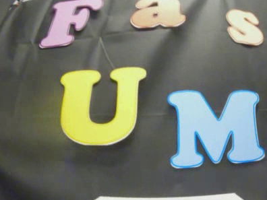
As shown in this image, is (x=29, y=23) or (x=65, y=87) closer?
(x=65, y=87)

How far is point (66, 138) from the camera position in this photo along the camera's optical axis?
0.767 metres

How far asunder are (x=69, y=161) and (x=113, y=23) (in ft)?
2.366

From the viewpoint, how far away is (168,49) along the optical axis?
88.9cm

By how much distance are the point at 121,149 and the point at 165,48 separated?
1.656ft

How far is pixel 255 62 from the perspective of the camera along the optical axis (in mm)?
822

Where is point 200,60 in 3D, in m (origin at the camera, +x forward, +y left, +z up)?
(0.850, -0.270, 0.188)

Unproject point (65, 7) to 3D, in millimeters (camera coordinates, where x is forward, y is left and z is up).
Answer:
(1094, 425, 588)

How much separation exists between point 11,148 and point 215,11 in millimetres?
1179

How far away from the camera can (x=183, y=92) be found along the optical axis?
2.598 ft

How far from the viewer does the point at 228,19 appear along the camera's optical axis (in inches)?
36.91

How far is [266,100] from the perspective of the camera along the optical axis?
2.449 ft

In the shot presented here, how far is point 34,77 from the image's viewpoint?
894mm

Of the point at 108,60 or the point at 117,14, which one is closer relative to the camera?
the point at 108,60

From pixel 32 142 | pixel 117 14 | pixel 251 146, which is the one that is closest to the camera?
pixel 251 146

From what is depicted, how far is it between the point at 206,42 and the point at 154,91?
0.357 meters

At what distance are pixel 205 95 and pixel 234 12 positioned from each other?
586mm

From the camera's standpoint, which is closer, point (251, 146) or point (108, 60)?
point (251, 146)

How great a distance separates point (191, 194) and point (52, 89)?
702mm

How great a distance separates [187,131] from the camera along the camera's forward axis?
737mm

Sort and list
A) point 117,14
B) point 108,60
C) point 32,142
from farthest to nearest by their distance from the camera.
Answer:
point 117,14, point 108,60, point 32,142

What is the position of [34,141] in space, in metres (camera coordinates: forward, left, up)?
(0.772, 0.397, -0.170)

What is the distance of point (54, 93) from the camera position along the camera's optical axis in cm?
84.6
